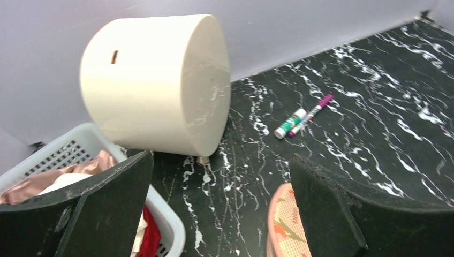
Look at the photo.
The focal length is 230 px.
Sideways adjustment for the magenta marker near (x=316, y=107) in cm? Answer in a sentence.
I need to move sideways to line up with the magenta marker near (x=316, y=107), and the move is 19.9 cm to the right.
How far should you strafe to line up with the green-and-white marker near (x=290, y=123) in cm? Answer in a sentence.
In the left-right direction, the green-and-white marker near (x=290, y=123) is displaced from the claw by 13.8 cm to the right.
What is the distance that the fingertips are from the plain cream cylinder in cm? Answer in a sentence.
The separation between the fingertips and the plain cream cylinder measures 19.3 cm.
